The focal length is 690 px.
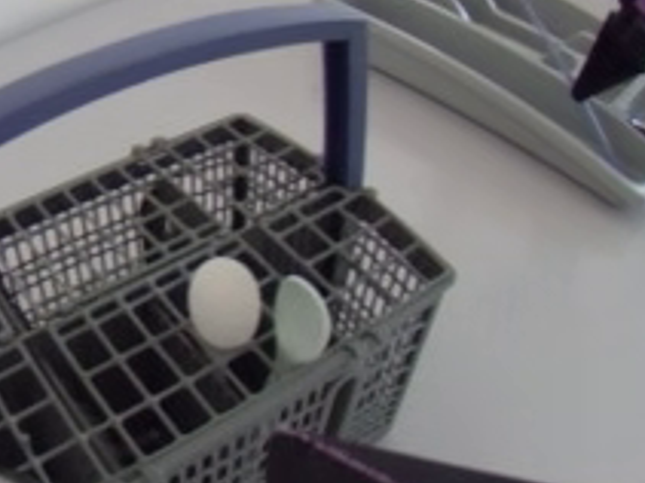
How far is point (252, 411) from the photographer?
22.9 cm

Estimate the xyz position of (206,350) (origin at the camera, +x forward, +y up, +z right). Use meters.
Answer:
(0.244, -0.039, -0.041)

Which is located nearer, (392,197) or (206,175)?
(206,175)

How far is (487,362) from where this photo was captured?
41.1cm

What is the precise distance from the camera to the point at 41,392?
0.733 ft

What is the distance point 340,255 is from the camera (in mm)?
287

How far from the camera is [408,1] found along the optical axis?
666 millimetres

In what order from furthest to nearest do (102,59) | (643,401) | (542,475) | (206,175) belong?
1. (643,401)
2. (542,475)
3. (206,175)
4. (102,59)

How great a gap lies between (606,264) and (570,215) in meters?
0.053

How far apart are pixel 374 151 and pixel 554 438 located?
0.271 m

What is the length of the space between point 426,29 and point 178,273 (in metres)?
0.486

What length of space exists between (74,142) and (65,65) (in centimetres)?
35.2

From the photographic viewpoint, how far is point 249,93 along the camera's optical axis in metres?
0.599

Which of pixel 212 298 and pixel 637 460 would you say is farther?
pixel 637 460

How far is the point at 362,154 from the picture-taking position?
12.26 inches

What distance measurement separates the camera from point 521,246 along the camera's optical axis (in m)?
0.494

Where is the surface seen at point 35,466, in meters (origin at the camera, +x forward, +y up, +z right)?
(0.199, -0.073, -0.089)

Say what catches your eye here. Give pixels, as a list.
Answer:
- tray (484, 29)
